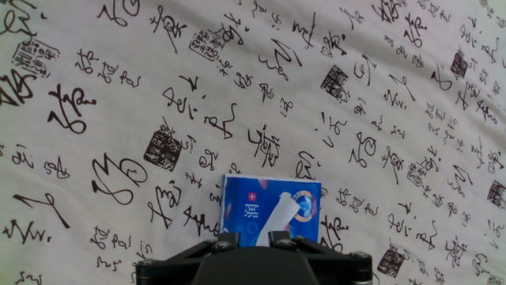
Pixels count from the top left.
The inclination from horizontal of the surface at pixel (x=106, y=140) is 0 deg.
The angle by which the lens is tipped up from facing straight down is 22 deg.
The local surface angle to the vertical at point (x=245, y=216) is 73 deg.
